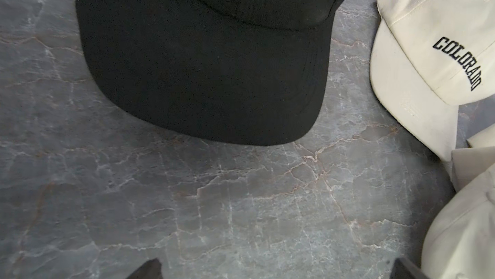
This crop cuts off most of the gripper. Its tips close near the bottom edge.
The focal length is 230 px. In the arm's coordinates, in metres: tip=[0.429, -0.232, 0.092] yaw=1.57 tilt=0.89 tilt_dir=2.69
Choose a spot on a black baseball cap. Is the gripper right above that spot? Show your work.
Black baseball cap: at (204, 18)
Going straight down, the gripper lands at: (219, 251)
Error right in the image ≈ -0.029 m
Error up in the image ≈ 0.143 m
Image right, in the arm's axes = (cos(yaw), sin(yaw)) = (cos(1.57), sin(1.57)) = (0.001, 1.000)
Image up, in the arm's axes = (-sin(yaw), cos(yaw)) = (-1.000, 0.001)
Move = error right * image right + error up * image up = -0.029 * (0.001, 1.000) + 0.143 * (-1.000, 0.001) = (-0.143, -0.029) m
Target = tip + move = (0.429, -0.232) + (-0.143, -0.029) = (0.286, -0.261) m
Length of the move = sqrt((-0.143)^2 + (-0.029)^2) = 0.146 m
Lined up (within 0.02 m)? 0.146 >= 0.02, so no
